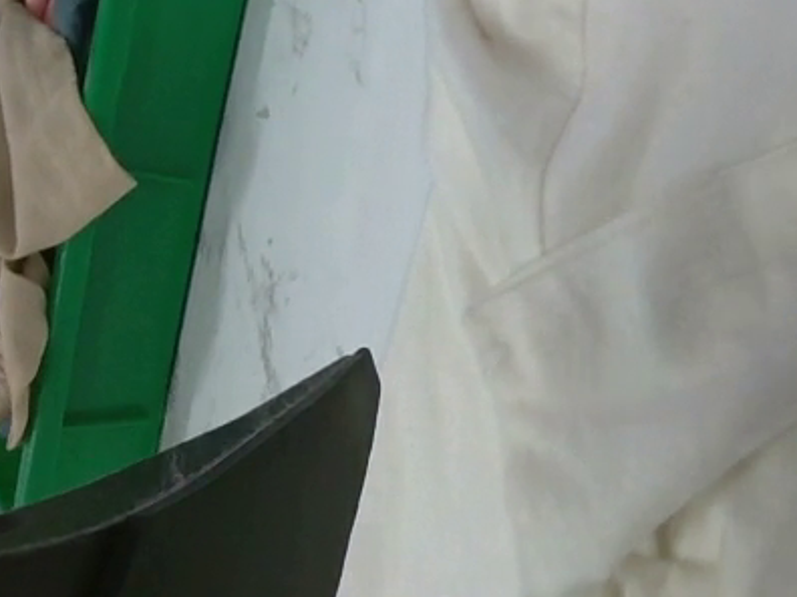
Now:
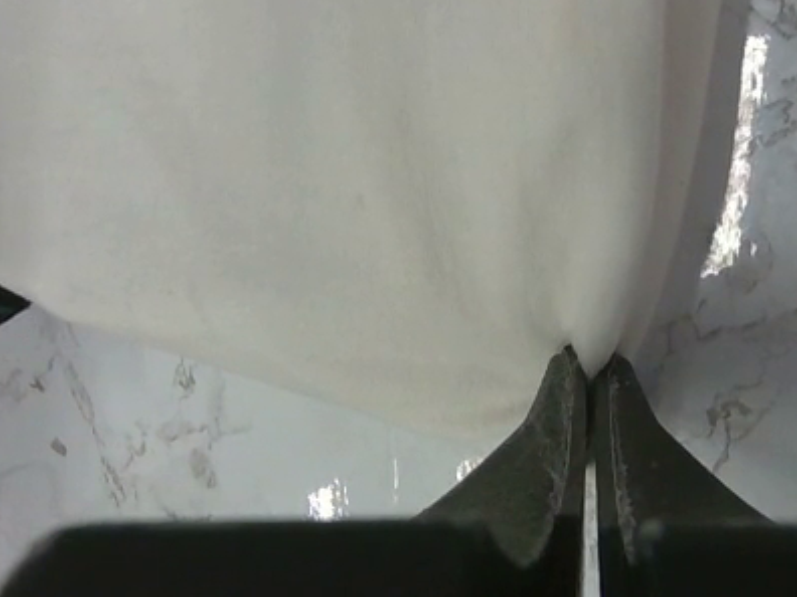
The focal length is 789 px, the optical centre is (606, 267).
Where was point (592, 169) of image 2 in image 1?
out of view
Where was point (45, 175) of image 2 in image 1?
out of view
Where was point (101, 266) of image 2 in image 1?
out of view
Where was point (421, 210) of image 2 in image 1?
out of view
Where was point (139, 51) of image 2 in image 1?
out of view
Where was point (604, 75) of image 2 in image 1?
out of view
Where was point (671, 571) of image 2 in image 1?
on the gripper
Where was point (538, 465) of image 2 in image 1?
on the gripper
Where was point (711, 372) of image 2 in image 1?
out of view
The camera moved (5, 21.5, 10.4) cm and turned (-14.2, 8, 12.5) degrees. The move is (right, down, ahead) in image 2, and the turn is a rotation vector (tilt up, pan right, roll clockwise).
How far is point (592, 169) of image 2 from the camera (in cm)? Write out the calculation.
Same point in image 1: out of view, so can't triangulate
Depth by eye: about 13.3 cm
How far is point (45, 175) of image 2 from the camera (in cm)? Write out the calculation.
Same point in image 1: out of view, so can't triangulate
Depth by eye: about 20.6 cm
